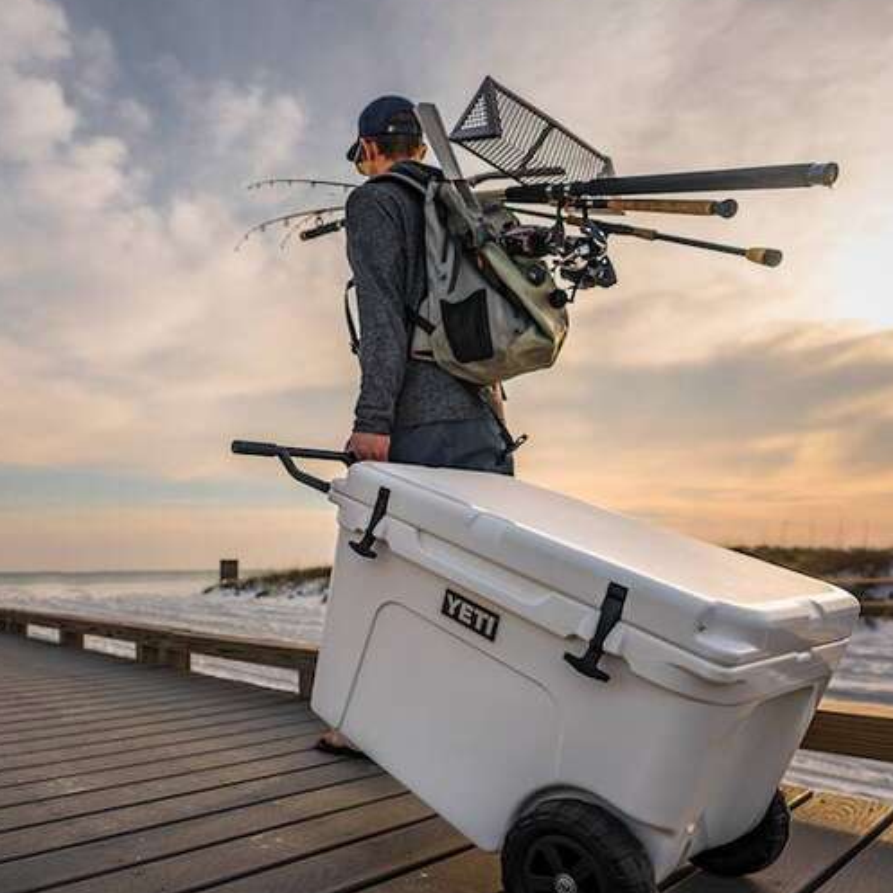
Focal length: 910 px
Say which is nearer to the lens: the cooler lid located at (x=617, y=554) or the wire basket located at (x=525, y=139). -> The cooler lid
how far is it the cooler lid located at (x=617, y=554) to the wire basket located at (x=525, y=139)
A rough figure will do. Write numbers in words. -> One hundred five centimetres
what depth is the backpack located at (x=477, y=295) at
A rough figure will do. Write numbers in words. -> One hundred seventy-four centimetres
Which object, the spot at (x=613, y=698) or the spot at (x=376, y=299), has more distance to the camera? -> The spot at (x=376, y=299)
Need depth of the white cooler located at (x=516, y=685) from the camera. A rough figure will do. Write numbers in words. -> One hundred twenty-nine centimetres
